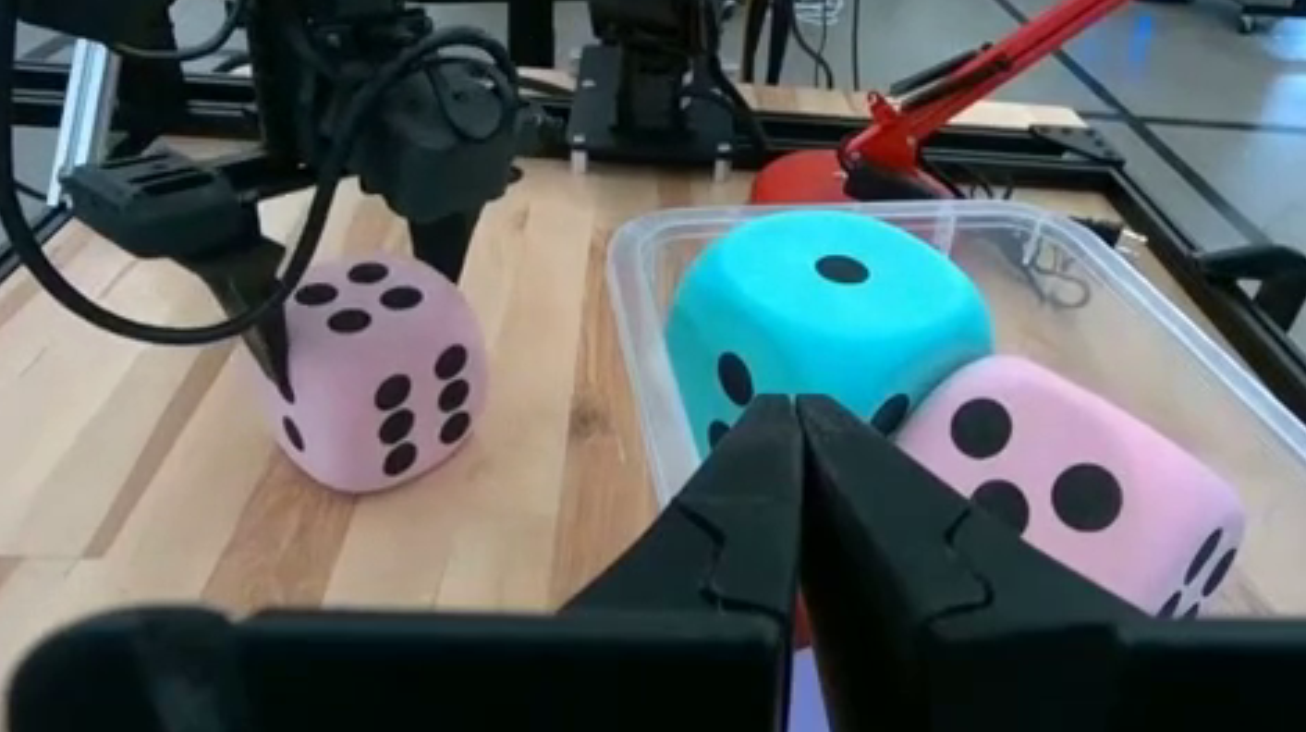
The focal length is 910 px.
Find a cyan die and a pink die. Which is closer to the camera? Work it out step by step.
Cyan die: at (827, 309), depth ≈ 26.4 cm
Pink die: at (1055, 461), depth ≈ 23.3 cm
Comparison: 23.3 < 26.4
Answer: pink die
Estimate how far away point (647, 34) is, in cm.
65.3
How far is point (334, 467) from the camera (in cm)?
37.9
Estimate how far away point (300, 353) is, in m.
0.357
